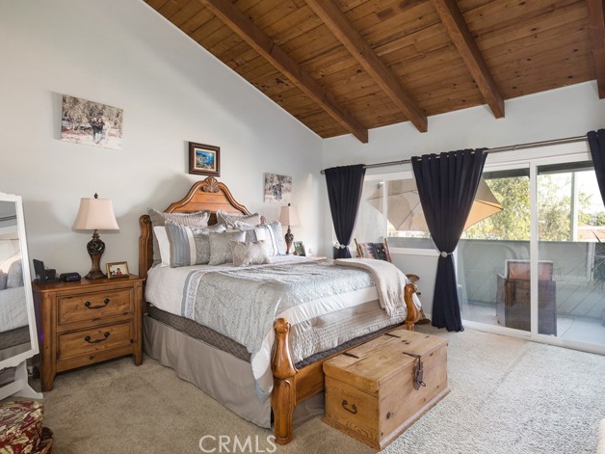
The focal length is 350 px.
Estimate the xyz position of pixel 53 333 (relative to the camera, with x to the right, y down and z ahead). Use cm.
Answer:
(-179, 77, 253)

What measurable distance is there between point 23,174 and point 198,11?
2.20 metres

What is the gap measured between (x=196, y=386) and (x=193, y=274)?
81 centimetres

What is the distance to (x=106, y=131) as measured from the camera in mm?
3216

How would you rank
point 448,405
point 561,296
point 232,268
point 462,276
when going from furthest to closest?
point 462,276, point 561,296, point 232,268, point 448,405

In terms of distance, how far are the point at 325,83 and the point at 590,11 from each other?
2428 millimetres

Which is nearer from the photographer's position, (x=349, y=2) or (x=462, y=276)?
(x=349, y=2)

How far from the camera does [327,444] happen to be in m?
1.89

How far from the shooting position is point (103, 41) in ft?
10.6

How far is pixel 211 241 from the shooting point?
327cm

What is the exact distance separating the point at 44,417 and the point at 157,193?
2081 millimetres

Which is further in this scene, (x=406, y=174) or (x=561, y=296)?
(x=406, y=174)

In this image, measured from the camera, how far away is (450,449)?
1840mm

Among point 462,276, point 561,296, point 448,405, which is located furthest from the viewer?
point 462,276

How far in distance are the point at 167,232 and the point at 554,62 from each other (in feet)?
12.4

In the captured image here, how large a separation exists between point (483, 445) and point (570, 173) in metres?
2.79

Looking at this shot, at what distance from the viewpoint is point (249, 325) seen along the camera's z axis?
207 centimetres

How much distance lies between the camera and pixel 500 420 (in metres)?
2.11

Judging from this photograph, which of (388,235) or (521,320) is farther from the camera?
(388,235)

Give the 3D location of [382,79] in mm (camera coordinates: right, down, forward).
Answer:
(822, -1506, 3587)

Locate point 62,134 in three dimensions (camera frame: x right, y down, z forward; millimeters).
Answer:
(-2021, -778, 2969)

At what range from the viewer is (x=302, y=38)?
11.6 ft

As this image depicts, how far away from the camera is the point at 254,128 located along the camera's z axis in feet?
14.7
